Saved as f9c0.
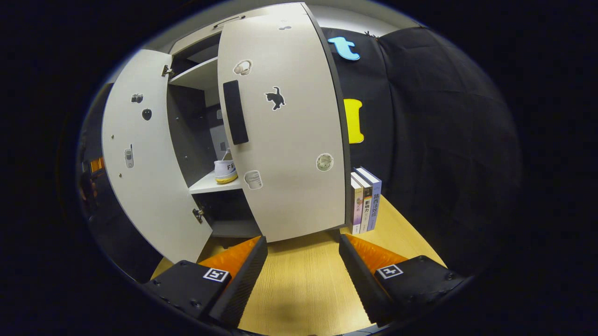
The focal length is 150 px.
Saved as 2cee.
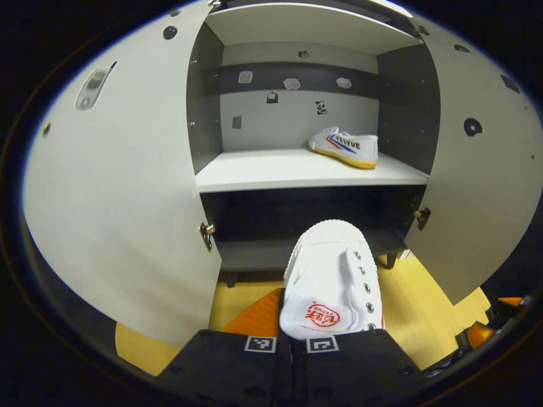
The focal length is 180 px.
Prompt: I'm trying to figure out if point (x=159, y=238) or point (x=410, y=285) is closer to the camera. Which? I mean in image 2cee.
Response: Point (x=159, y=238)

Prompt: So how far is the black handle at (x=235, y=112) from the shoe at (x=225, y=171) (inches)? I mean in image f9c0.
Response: 7.9 inches

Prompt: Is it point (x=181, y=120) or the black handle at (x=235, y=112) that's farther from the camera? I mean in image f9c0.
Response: Point (x=181, y=120)

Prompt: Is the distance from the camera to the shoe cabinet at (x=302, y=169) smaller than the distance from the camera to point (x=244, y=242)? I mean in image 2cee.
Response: Yes

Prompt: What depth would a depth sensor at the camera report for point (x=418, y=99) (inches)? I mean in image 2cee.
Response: 9.5 inches

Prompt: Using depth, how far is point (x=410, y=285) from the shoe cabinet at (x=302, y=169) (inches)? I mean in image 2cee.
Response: 18.8 inches

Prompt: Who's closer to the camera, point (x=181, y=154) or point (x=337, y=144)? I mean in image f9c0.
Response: Point (x=337, y=144)

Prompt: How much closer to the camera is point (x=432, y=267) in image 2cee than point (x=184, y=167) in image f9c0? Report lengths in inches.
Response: 6.0 inches

